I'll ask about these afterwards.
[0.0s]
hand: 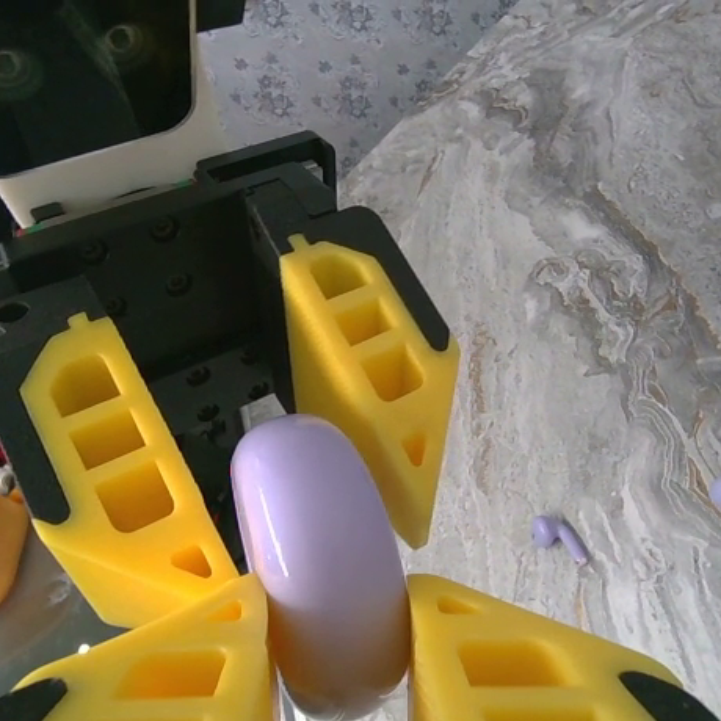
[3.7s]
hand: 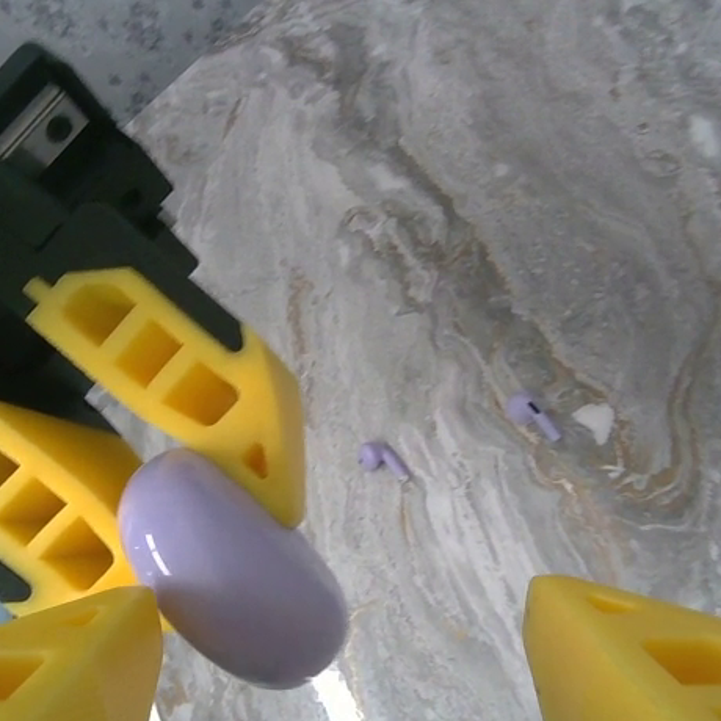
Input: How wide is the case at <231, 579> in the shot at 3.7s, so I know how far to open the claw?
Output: Approx. 0.9 inches
